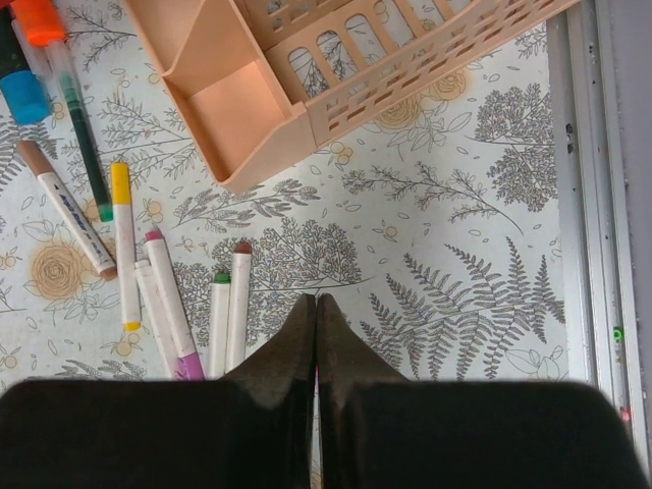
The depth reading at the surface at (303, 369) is three inches.
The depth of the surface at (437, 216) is twelve inches.
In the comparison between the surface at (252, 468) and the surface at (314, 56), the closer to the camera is the surface at (252, 468).
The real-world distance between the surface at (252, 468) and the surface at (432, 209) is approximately twelve inches.
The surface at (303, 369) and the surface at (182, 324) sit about ten inches from each other.
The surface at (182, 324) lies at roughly twelve inches from the camera.
